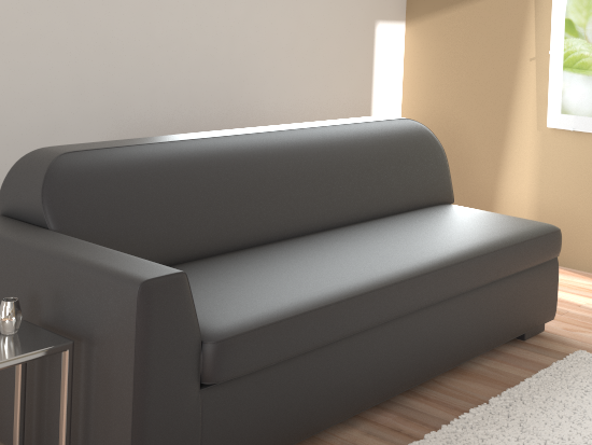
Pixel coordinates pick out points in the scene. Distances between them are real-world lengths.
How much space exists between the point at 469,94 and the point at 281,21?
4.08 feet

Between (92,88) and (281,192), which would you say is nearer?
(281,192)

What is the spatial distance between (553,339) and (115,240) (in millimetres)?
1943

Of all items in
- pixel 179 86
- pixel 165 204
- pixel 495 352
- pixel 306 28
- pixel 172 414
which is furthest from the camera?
pixel 306 28

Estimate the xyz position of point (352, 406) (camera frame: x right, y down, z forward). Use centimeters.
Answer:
(18, 57, 313)

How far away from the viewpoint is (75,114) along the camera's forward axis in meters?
4.09

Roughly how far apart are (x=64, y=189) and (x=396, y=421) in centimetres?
130

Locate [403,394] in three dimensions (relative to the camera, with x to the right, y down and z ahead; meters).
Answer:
(0.38, 0.59, 3.46)

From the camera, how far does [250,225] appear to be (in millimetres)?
3451

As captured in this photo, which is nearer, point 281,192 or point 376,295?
point 376,295

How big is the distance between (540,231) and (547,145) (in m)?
1.34

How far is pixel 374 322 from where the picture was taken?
3095 millimetres

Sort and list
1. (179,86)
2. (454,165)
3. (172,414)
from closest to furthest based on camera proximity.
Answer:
(172,414)
(179,86)
(454,165)

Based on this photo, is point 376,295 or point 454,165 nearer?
point 376,295

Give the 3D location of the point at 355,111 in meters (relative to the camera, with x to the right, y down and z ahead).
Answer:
(0.34, -0.63, 5.43)

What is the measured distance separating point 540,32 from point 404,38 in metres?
0.94

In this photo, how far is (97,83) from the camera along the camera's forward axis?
4.13m

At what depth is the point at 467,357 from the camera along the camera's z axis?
142 inches

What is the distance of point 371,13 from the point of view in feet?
17.6

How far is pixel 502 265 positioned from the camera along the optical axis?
3.64 m

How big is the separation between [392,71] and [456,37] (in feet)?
1.50

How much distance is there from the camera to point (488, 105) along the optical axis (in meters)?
5.31

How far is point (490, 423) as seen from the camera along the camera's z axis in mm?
3147
